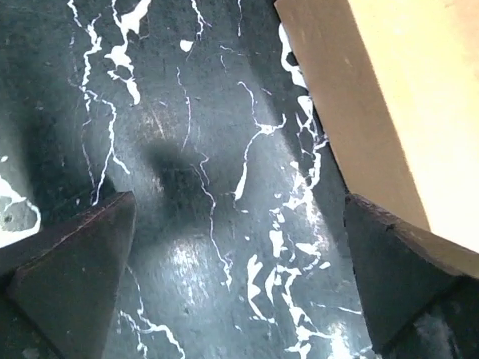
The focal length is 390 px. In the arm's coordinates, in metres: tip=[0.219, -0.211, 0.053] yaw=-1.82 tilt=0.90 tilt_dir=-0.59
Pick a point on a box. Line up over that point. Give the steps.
Box: pixel (399, 29)
Where the gripper would land: (202, 186)
Gap right in the picture: about 0.072 m
Gap up in the picture: about 0.071 m
Picture right, in the arm's axes = (cos(yaw), sin(yaw)) = (cos(-1.82), sin(-1.82)) = (-0.247, -0.969)
Picture up, in the arm's axes = (-sin(yaw), cos(yaw)) = (0.969, -0.247)
Move = gap right * picture right + gap up * picture up = 0.072 * (-0.247, -0.969) + 0.071 * (0.969, -0.247) = (0.051, -0.087) m
Goal = tip + move = (0.219, -0.211) + (0.051, -0.087) = (0.270, -0.298) m
Distance to move = sqrt(0.051^2 + (-0.087)^2) = 0.101 m
Lined up to begin with (within 0.02 m)? 0.101 >= 0.02, so no
